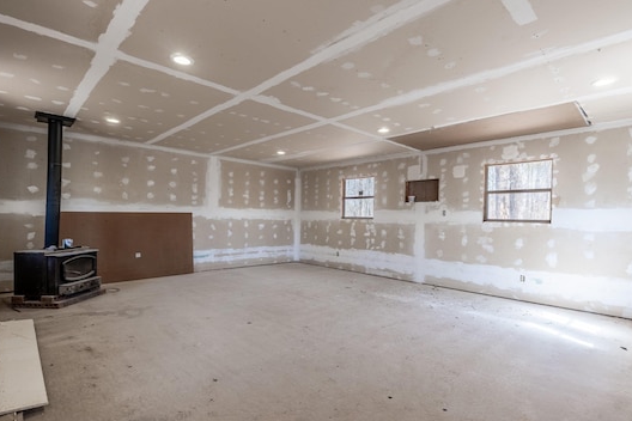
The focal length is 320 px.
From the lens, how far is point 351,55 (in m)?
2.77

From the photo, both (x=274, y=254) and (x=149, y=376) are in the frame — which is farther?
(x=274, y=254)

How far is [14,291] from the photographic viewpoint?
4.41 m

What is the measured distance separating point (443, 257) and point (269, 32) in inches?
202

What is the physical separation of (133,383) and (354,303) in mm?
3128

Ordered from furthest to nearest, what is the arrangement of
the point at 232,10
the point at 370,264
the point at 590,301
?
the point at 370,264
the point at 590,301
the point at 232,10

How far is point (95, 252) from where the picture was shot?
525 cm

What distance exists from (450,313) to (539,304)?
1.78 meters

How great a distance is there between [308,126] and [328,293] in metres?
2.80

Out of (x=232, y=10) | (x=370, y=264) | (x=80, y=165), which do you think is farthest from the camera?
(x=370, y=264)

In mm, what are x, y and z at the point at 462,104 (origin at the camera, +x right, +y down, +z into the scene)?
(1784, -1275, 3816)

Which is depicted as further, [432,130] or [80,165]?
[80,165]

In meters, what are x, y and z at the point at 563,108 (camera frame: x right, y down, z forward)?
(3.06, -1.26, 3.84)

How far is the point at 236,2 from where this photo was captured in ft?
7.15

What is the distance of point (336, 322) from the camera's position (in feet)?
12.8

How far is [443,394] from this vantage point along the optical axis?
7.42ft

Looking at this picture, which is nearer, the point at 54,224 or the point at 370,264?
the point at 54,224

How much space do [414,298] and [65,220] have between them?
628 cm

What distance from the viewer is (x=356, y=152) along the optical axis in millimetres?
6954

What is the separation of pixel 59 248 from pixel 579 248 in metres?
7.93

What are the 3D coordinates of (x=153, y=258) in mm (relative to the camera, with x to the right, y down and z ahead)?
(-3408, 1041, 6780)

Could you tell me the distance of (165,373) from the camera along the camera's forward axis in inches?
102

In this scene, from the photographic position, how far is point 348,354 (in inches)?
116
